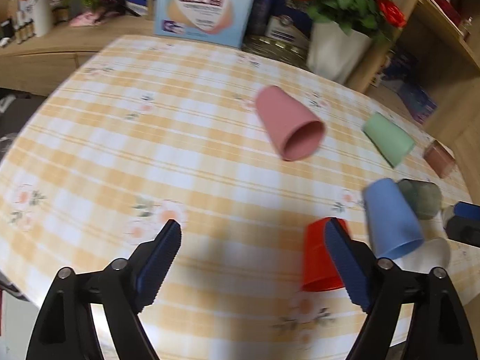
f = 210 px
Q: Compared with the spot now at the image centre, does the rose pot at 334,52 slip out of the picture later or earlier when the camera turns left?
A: earlier
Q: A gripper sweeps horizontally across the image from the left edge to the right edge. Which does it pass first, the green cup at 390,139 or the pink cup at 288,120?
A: the pink cup
